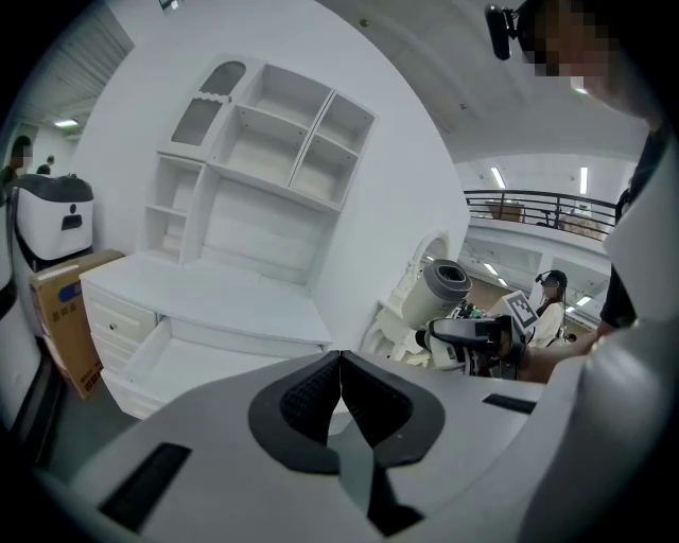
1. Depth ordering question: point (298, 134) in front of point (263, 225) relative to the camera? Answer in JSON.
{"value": true}
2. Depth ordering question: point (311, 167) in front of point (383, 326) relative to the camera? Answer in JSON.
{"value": true}
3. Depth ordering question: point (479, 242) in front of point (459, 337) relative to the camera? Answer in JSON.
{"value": false}
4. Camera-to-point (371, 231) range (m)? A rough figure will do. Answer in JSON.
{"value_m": 1.16}
